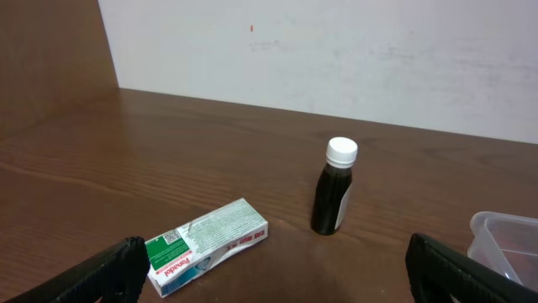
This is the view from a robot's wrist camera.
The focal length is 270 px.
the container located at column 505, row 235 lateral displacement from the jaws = Right by 0.189 m.
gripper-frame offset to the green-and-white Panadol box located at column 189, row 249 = Left by 0.076 m, down by 0.122 m and forward by 0.118 m.
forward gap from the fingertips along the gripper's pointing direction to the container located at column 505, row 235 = 0.096 m.
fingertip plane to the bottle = 0.170 m.
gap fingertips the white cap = 0.193 m.
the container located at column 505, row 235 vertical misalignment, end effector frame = Down by 0.083 m.
